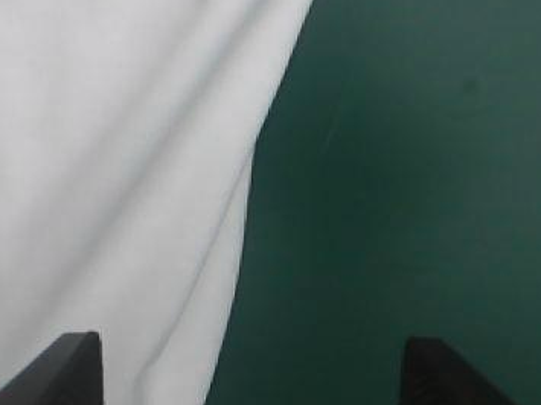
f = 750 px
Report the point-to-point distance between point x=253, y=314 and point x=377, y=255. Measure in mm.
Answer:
39 mm
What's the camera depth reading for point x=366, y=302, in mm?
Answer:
215 mm
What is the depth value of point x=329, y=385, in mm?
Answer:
222 mm
